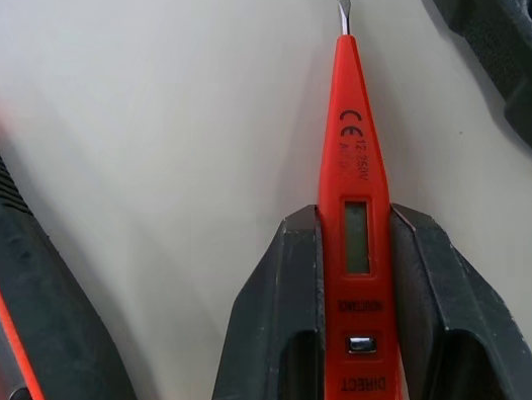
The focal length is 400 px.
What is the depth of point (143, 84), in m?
0.106
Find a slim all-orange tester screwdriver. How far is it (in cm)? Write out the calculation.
Pixel: (349, 185)
Endpoints: (318, 210), (389, 208)
Size in pixels = sqrt((389 - 318)^2 + (210 - 208)^2) = 71 px
Physical size: about 1.6 cm
Depth = focal length * physical size / size in pixels = 400 * 1.6 / 71 = 9.0 cm
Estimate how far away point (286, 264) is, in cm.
6.9
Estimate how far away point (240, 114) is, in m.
0.103
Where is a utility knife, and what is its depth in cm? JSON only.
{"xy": [54, 360], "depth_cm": 7.8}
